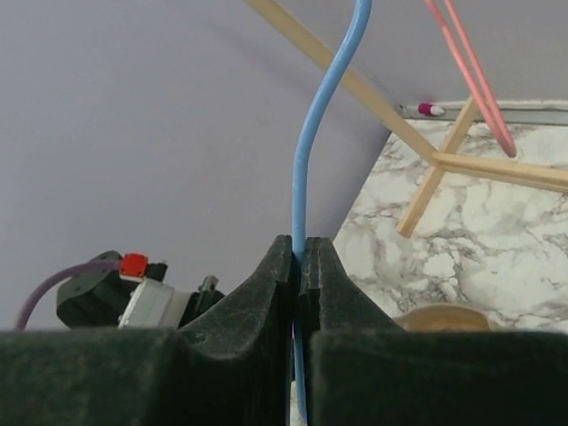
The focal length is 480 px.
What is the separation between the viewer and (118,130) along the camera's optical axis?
2.461ft

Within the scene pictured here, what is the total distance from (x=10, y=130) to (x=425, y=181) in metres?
0.62

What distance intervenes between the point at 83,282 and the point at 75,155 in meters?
0.35

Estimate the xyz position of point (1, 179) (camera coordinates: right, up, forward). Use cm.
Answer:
(-39.6, 4.8, 69.5)

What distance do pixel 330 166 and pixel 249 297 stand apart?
849 mm

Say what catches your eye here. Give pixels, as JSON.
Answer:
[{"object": "blue wire", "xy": [320, 99]}]

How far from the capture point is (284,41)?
84.4cm

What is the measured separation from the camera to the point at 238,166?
0.85m

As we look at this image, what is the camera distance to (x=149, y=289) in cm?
36.8

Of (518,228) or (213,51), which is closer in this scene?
(518,228)

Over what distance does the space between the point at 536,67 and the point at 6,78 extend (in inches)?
28.88

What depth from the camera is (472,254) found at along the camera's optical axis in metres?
0.66

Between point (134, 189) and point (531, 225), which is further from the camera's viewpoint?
point (134, 189)

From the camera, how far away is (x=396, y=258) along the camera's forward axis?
767 millimetres

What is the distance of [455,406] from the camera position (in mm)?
31

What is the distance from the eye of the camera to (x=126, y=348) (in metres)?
0.04

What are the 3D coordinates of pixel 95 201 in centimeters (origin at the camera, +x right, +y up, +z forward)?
(-28.9, 1.9, 75.7)

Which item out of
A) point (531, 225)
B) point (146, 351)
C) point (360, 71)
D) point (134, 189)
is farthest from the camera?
point (360, 71)
